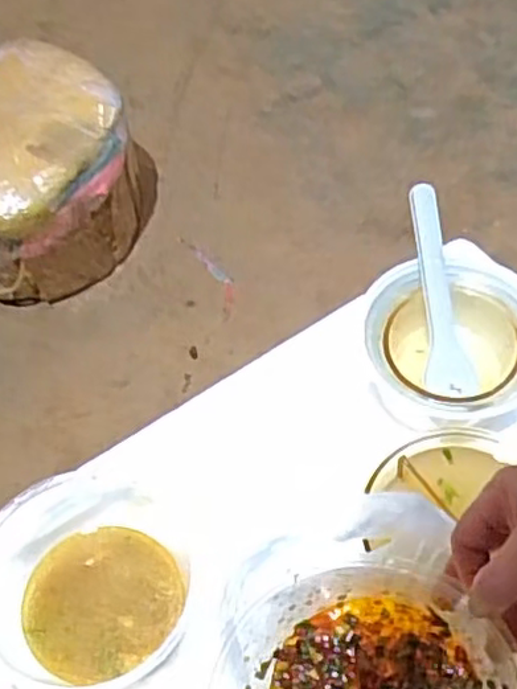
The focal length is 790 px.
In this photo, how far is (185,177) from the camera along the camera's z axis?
1480mm

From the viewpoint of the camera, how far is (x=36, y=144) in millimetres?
1182

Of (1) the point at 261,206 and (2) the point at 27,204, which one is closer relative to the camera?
(2) the point at 27,204

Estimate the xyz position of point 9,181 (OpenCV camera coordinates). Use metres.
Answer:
(-0.353, -0.227, 1.162)

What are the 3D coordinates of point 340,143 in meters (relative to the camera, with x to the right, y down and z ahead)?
(0.155, -0.376, 1.558)

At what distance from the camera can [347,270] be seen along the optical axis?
142.1 centimetres

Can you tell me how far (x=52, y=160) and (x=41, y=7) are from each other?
74.9cm

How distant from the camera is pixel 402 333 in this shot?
769 millimetres

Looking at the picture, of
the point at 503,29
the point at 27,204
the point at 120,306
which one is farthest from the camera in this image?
the point at 503,29

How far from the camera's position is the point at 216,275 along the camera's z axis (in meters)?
1.37

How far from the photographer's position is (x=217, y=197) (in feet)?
4.81

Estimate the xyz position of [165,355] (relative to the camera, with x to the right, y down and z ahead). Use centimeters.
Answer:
(-14.9, 1.9, 127.8)

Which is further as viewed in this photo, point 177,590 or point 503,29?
point 503,29

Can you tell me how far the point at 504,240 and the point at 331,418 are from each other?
86.6 centimetres

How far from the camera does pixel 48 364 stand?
4.163 feet

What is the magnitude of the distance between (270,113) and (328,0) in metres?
0.39

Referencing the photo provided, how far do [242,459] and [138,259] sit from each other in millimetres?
775

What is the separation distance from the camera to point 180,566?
63.7cm

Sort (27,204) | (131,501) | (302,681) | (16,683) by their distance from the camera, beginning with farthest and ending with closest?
(27,204), (131,501), (16,683), (302,681)

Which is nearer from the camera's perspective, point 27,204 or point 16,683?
point 16,683

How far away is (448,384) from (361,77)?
1.14 m

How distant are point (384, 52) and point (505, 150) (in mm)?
356

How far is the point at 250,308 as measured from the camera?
4.409 ft
